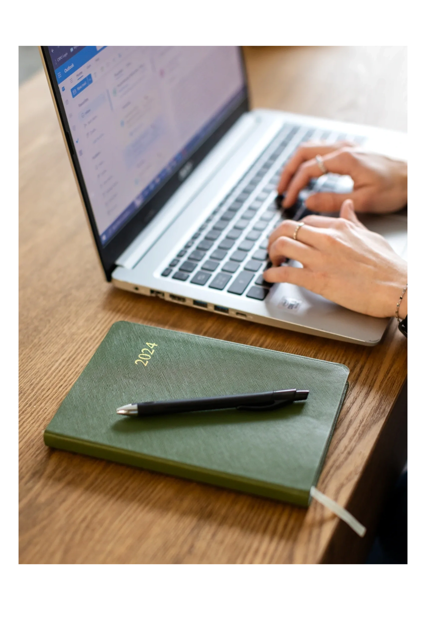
> From this vantage point, how far off is the laptop keyboard at column 247, row 224 (cm)?
In this image, the depth of the laptop keyboard at column 247, row 224 is roughly 81.5 cm.
> From this vantage point, how far off is the black pen at column 215, row 404 (cm)?
In this image, the depth of the black pen at column 215, row 404 is roughly 62.4 cm.
> what depth is the pen clip at column 265, row 405 at
[cm]
Measured from the camera, the pen clip at column 265, row 405 is 62.6 cm away.
> What's the depth of the metal bracelet at column 400, row 301 in this frame (cm)?
The image puts the metal bracelet at column 400, row 301 at a depth of 69.3 cm.
